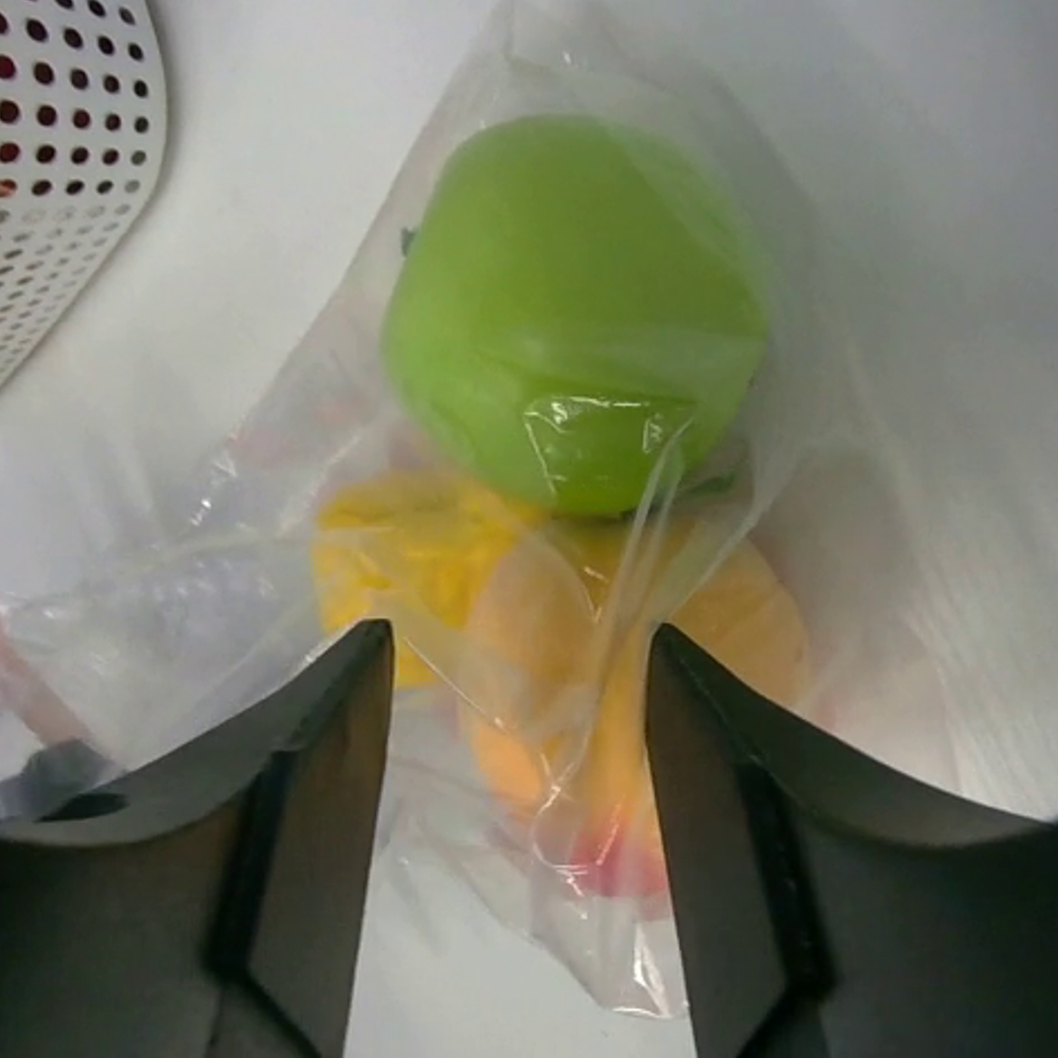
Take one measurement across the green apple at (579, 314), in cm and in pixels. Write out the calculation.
True span ≈ 6.9 cm
Edge pixels: (413, 242), (746, 387)
Span in the image = √((746 - 413)² + (387 - 242)²) = 363 px
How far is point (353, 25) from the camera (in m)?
0.257
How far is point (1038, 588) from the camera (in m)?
0.183
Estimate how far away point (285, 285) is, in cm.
30.3
